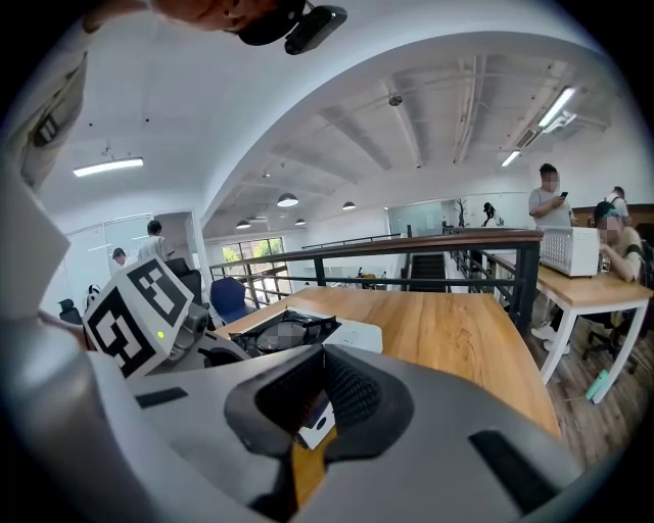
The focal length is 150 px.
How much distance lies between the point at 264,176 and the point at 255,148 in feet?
7.893

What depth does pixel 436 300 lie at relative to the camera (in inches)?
20.74

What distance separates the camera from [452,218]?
511.9 cm

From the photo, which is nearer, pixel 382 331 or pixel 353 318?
pixel 382 331

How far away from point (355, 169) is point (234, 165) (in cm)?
467.6

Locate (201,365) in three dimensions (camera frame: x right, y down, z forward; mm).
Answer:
(-115, 89, 106)

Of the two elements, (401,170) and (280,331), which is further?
(401,170)

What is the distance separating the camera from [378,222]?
6.283m

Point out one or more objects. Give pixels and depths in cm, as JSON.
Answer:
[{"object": "stove", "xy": [307, 331], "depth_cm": 34.7}]

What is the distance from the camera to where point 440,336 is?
13.37 inches

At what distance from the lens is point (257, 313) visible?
712 millimetres

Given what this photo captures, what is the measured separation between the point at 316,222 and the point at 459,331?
25.396ft

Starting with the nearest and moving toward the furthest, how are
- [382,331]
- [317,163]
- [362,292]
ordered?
[382,331], [362,292], [317,163]

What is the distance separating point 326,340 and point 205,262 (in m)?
3.838

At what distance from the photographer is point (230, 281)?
1.699 metres

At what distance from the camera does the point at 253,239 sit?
20.989 ft

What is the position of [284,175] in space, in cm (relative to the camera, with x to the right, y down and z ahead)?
(-133.6, -301.1, 444.3)

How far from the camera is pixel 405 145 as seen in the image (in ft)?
11.853
